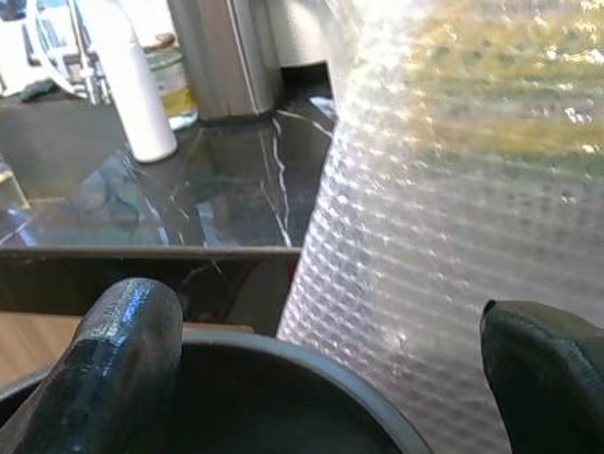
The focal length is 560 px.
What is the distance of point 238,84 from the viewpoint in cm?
71.0

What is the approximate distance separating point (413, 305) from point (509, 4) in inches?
4.56

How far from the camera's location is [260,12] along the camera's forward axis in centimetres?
69.8

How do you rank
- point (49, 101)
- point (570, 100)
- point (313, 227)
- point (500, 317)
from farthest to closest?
1. point (49, 101)
2. point (313, 227)
3. point (570, 100)
4. point (500, 317)

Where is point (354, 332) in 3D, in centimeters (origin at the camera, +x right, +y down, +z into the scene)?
(2.4, 4.9, 25.4)

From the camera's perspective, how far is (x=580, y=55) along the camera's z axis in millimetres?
168

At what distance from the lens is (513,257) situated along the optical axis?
20.5 cm

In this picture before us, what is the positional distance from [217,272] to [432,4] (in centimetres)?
35.4

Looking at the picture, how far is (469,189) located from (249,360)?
0.11 m

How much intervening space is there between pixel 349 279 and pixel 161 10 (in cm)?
59.7

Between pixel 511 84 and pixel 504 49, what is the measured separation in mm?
11

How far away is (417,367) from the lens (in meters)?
0.24

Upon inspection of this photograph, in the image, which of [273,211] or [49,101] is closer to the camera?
[273,211]

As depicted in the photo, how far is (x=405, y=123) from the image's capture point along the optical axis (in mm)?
199

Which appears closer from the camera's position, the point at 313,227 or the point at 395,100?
the point at 395,100

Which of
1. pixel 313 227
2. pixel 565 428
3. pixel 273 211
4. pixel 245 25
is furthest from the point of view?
pixel 245 25

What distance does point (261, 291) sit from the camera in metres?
0.49

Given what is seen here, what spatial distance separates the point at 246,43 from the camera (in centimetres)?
68.4

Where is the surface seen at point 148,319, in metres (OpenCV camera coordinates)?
(-0.023, 0.014, 0.082)

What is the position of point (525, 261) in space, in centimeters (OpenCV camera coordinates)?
(8.1, 1.3, 20.4)

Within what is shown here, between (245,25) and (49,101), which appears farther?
(49,101)

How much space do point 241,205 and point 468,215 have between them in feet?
1.21

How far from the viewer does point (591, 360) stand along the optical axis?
0.235 feet
